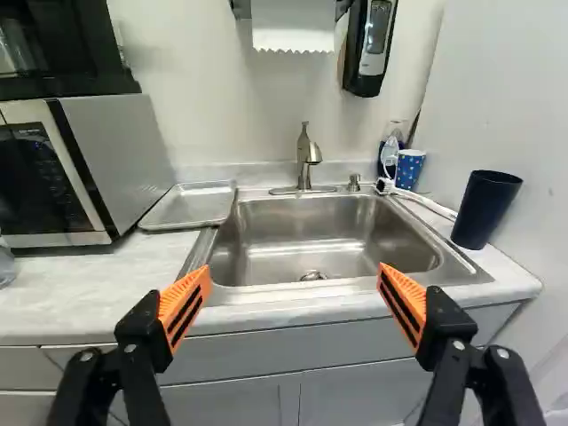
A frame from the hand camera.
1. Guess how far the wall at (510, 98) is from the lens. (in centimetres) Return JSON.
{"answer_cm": 44.5}
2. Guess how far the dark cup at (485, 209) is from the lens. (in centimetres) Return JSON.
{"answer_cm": 44.1}
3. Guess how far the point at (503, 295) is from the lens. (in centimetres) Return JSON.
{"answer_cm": 39.9}
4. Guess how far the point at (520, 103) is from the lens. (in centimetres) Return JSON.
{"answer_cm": 42.5}
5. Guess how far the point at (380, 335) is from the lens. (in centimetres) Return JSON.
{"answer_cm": 41.7}
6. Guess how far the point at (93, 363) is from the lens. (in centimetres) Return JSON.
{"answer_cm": 9.7}
